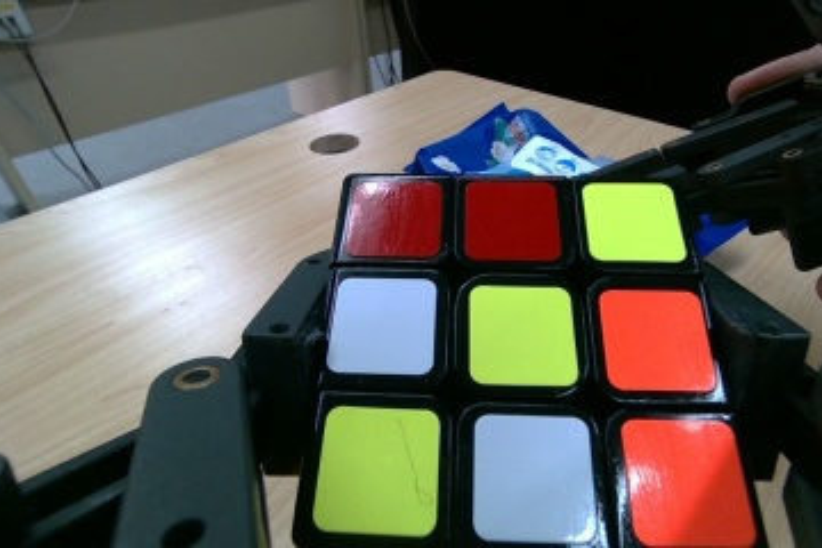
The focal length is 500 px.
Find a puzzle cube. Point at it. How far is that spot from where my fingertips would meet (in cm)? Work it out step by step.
Where the fingertips would meet: at (491, 282), depth ≈ 11.2 cm
Puzzle cube: at (519, 366), depth ≈ 8.0 cm
Ahead = object depth - fingertip depth = 8.0 - 11.2 = -3.2 cm
Right of the fingertips ≈ 0.2 cm
Down from the fingertips ≈ 1.3 cm
Straight-line distance = √(ahead² + right² + down²) = √((-3.2)² + 0.2² + 1.3²) = 3.5 cm
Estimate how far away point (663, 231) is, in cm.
8.9
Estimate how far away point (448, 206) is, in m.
0.094
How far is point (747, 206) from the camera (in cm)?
15.4
